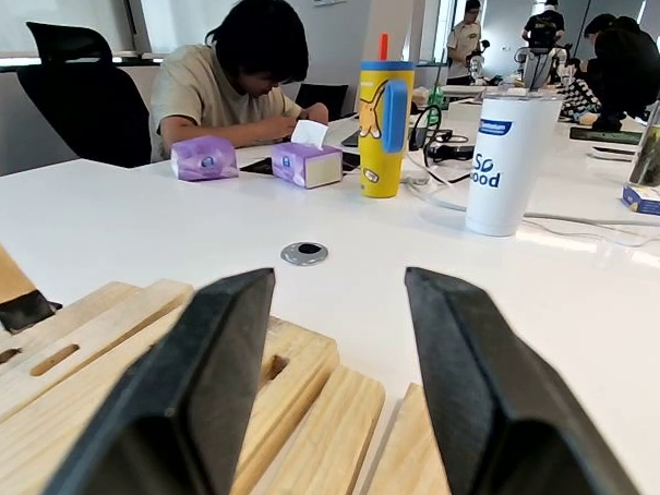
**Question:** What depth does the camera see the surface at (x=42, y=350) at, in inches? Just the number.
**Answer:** 8.2

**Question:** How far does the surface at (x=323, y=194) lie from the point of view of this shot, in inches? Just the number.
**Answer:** 24.1

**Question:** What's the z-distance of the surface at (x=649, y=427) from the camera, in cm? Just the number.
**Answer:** 19.5

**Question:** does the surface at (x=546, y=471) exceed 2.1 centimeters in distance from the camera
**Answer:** Yes.

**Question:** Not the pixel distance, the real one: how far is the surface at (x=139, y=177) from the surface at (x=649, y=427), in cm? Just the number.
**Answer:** 82.1

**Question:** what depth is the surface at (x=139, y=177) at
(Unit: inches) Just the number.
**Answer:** 27.5

